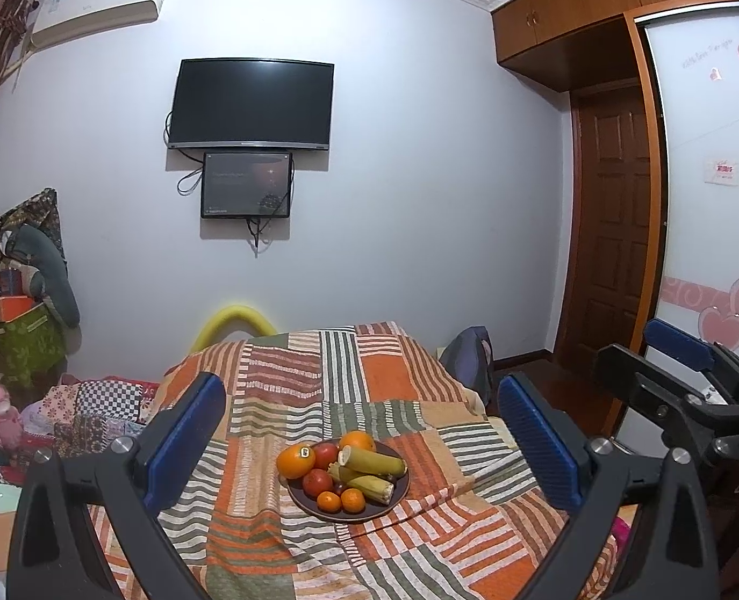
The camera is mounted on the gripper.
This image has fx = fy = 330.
1. I'd like the distance from the camera to point [214, 174]. Measure in m.
1.22 m.
2. Depth of point [317, 250] from the viewer? Measure in m.
1.55 m.
3. How far off is point [443, 347] from point [583, 250]? Measure in m.
1.22 m.
4. Find the distance between point [137, 261] and the camera. Measure in m.
1.25 m.
5. Which has more distance from the camera: point [421, 136] or point [246, 469]?
Point [421, 136].
6. How far from point [137, 261] is point [317, 250]? Measure in m.
0.89 m.
